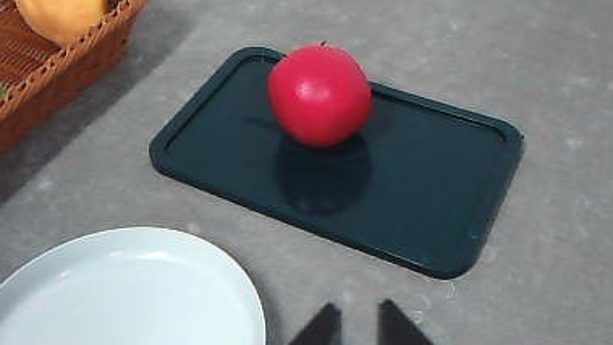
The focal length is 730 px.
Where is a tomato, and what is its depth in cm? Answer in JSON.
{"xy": [319, 93], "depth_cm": 52.8}
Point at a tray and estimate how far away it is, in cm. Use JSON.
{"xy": [410, 193], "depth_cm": 54.4}
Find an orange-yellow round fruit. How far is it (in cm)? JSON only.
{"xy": [60, 0], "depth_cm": 60.3}
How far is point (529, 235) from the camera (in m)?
0.53
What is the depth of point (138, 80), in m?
0.63
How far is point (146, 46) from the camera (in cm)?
66.7
